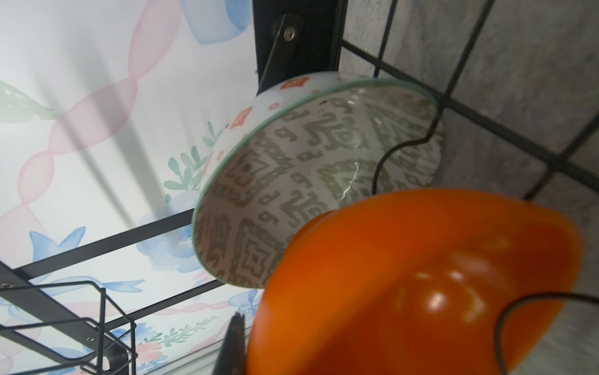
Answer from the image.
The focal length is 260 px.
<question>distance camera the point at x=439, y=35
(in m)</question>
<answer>0.121 m.</answer>
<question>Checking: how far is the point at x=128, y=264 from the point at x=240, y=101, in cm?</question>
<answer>25.1 cm.</answer>
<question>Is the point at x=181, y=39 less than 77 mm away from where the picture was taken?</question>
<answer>No.</answer>
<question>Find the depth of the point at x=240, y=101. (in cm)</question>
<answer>24.3 cm.</answer>
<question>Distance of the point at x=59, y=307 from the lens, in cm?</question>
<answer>15.8 cm.</answer>
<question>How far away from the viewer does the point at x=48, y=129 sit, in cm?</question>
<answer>17.7 cm.</answer>
